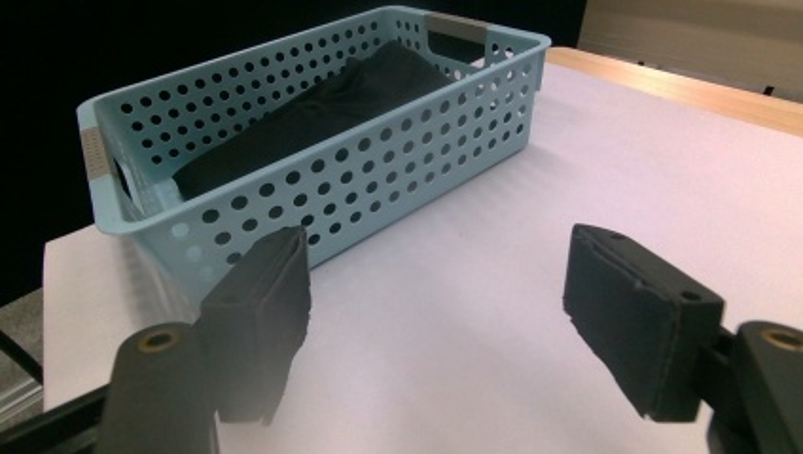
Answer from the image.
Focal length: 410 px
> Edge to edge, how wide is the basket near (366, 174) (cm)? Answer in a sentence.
Side to side, the width of the basket near (366, 174) is about 28.0 cm.
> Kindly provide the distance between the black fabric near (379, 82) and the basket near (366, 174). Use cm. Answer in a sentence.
The real-world distance between the black fabric near (379, 82) and the basket near (366, 174) is approximately 17.3 cm.
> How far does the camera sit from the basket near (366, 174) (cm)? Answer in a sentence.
The basket near (366, 174) appears at a camera distance of 24.5 cm.
